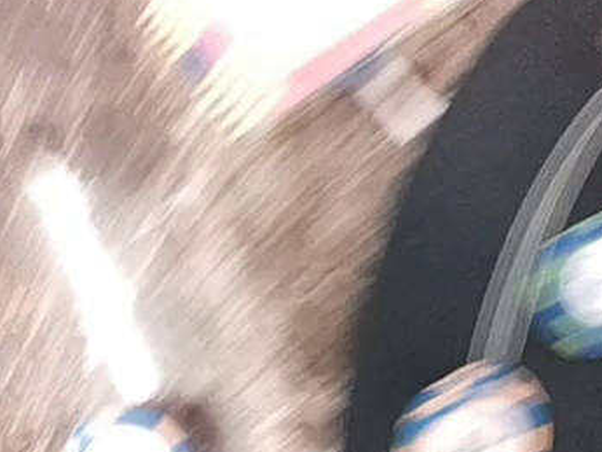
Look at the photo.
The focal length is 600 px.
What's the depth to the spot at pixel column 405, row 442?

167mm

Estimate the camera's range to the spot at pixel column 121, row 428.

156mm

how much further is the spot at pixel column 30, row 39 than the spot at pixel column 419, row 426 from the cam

42mm

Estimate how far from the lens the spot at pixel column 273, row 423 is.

183mm

